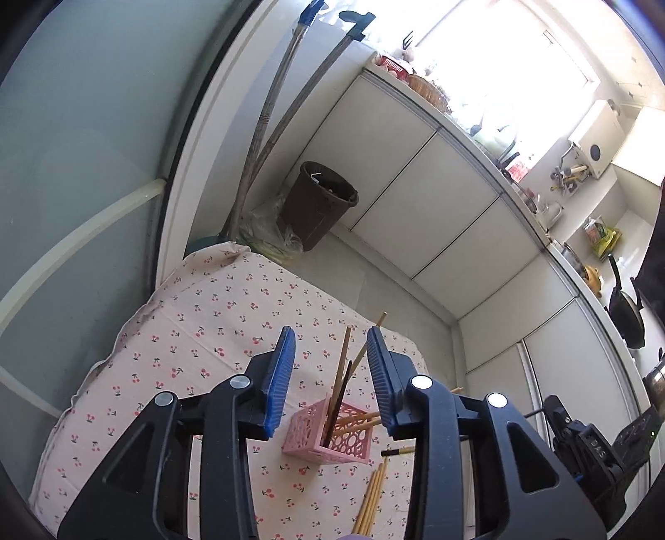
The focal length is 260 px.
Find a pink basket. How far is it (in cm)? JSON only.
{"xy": [306, 430], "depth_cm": 27.5}
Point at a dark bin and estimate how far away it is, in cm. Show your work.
Position in the image: (312, 207)
Endpoints: (292, 186), (334, 223)
Apparent span = sqrt((334 - 292)^2 + (223 - 186)^2) = 56 px
Actual span ≈ 21.0 cm
Distance = focal length * actual span / apparent span = 260 * 21.0 / 56 = 97.5 cm
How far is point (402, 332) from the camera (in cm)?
109.6
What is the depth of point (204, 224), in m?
0.663
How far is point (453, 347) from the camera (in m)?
1.284
